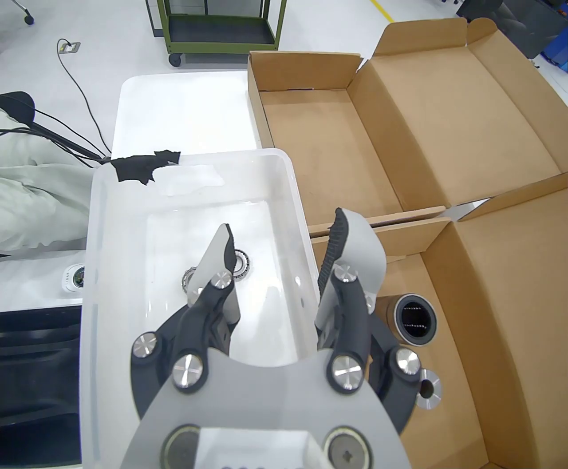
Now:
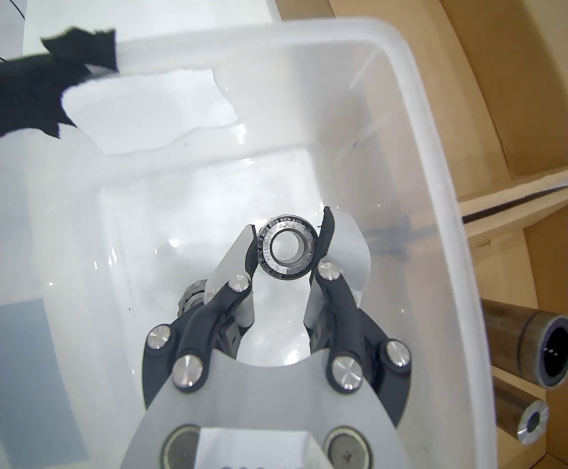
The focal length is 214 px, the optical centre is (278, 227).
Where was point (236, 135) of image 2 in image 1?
[225, 191]
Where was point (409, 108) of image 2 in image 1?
[289, 180]
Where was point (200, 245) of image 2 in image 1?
[198, 249]
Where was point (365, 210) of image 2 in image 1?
[285, 228]
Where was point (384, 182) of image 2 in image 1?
[287, 212]
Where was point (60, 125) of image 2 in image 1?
[149, 180]
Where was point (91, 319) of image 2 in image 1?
[127, 286]
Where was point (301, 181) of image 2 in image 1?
[261, 218]
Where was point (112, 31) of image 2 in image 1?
[180, 151]
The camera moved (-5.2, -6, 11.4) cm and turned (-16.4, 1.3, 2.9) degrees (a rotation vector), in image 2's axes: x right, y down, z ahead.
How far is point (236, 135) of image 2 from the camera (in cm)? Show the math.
Same point in image 1: (225, 191)
Lens distortion: small
Corrected for the turn = (225, 191) rotated by (16.4, -1.3, -2.9) degrees = (211, 126)
Disparity in x = 211 - 236 = -25 px
Pixels from centre = 211 - 278 = -67 px
Depth = (focal length * move right - pixels from centre * move ahead) / disparity = (214 * (-5.2) - (-67) * 11.4) / (-25) = (-1112.8 - (-763.8)) / (-25) = -349 / (-25) = 14.0 cm
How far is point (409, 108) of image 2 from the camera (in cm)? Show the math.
Same point in image 1: (289, 180)
Lens distortion: too large to triangulate
Depth: about 8.5 cm
